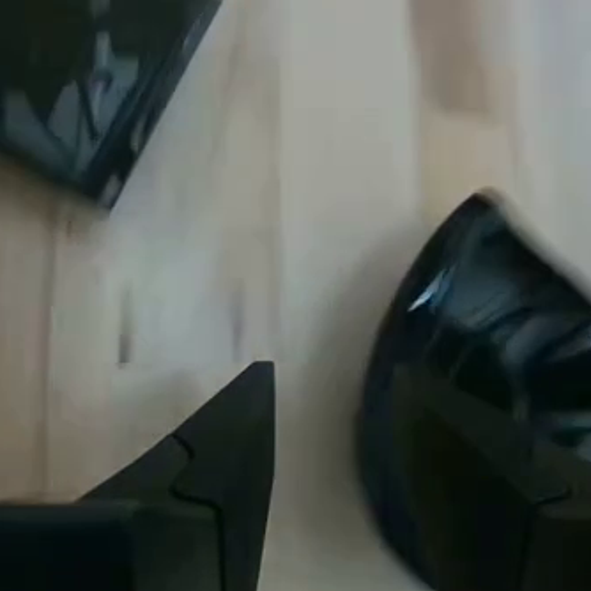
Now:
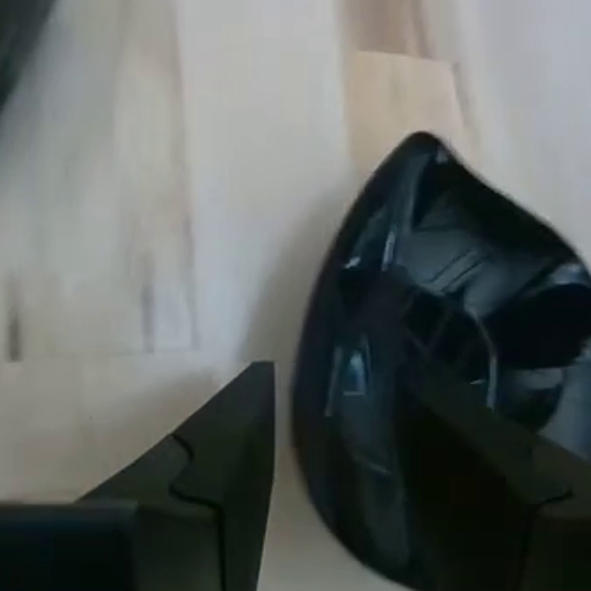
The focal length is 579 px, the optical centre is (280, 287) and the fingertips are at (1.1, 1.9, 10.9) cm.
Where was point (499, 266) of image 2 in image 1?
[538, 322]
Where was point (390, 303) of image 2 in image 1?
[451, 342]
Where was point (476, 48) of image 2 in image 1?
[529, 115]
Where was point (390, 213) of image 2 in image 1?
[450, 262]
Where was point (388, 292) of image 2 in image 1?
[451, 332]
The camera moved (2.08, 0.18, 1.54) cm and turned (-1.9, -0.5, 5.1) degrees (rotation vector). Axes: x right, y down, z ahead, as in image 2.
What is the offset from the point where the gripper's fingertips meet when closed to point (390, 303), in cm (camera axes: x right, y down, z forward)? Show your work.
In image 1: (451, 342)
Lens distortion: small
With the camera's turn undone = (451, 342) rotated by (1.9, 0.5, -5.1) degrees = (459, 307)
Parallax in x = 459 - 390 = 69 px
Pixels from centre = 459 - 280 = 179 px
Depth = (focal length × move right - pixels from centre × move ahead) / parallax = (579 × 2.08 - 179 × 1.54) / 69 = (1204.32 - 275.66) / 69 = 928.66 / 69 = 13.5 cm
Right of the camera = (x - centre x) × depth / focal length = (390 - 280) × 13.5 / 579 = 2.6 cm
Down from the camera = (y - centre y) × depth / focal length = (303 - 287) × 13.5 / 579 = 0.4 cm
From the fingertips = (right, down, depth) - fingertips = (2.6, 0.4, 13.5) - (1.1, 1.9, 10.9) = (1.5, -1.5, 2.6) cm
Is that point where the fingertips would close? no
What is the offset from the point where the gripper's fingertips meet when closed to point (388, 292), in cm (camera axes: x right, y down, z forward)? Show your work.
In image 1: (451, 332)
Lens distortion: small
With the camera's turn undone = (451, 332) rotated by (1.9, 0.5, -5.1) degrees = (459, 297)
Parallax in x = 459 - 388 = 71 px
Pixels from centre = 459 - 280 = 179 px
Depth = (focal length × move right - pixels from centre × move ahead) / parallax = (579 × 2.08 - 179 × 1.54) / 71 = (1204.32 - 275.66) / 71 = 928.66 / 71 = 13.1 cm
Right of the camera = (x - centre x) × depth / focal length = (388 - 280) × 13.1 / 579 = 2.4 cm
Down from the camera = (y - centre y) × depth / focal length = (292 - 287) × 13.1 / 579 = 0.1 cm
From the fingertips = (right, down, depth) - fingertips = (2.4, 0.1, 13.1) - (1.1, 1.9, 10.9) = (1.3, -1.8, 2.2) cm
Is that point where the fingertips would close? no
